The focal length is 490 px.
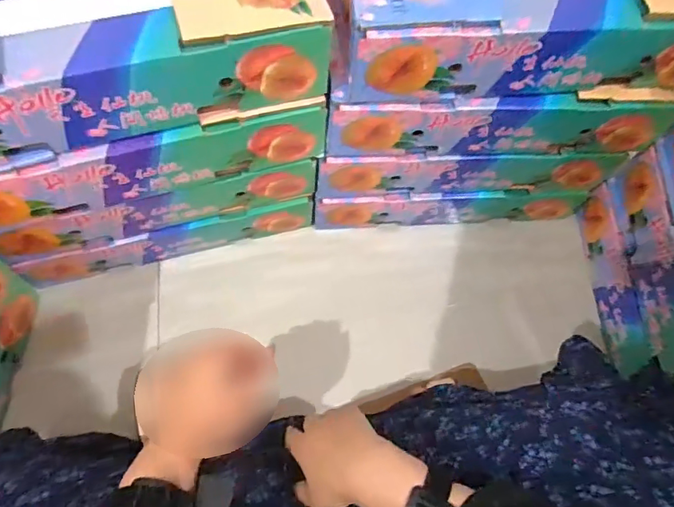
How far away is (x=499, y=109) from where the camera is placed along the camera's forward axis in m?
0.525

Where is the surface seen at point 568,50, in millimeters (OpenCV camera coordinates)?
(222, -194, 469)

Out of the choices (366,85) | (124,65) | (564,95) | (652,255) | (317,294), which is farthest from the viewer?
(317,294)

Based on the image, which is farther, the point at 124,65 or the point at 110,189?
the point at 110,189

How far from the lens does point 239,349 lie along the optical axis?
0.491 meters

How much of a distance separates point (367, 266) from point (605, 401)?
15.11 inches

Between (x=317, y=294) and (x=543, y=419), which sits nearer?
(x=543, y=419)

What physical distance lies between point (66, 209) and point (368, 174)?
1.148 ft

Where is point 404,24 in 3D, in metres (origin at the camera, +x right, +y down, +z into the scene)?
(0.059, -0.201, 0.428)

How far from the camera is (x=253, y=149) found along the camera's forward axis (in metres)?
0.538

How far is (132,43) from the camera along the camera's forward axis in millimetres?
401

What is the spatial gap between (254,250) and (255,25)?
0.397m

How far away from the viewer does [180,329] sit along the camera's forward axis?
690mm

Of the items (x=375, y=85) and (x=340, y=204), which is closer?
(x=375, y=85)

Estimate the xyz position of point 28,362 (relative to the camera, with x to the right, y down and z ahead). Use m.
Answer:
(-0.404, 0.142, 0.646)

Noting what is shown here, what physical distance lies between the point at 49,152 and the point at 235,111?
17.6 cm

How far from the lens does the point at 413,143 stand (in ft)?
1.886

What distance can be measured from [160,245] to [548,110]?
0.514m

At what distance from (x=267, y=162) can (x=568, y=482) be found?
1.442ft

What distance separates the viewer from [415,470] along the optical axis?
39.8 centimetres

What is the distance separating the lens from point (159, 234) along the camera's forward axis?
65.6 centimetres

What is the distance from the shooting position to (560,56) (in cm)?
47.4

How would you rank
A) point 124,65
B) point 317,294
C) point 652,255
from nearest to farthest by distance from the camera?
point 124,65
point 652,255
point 317,294
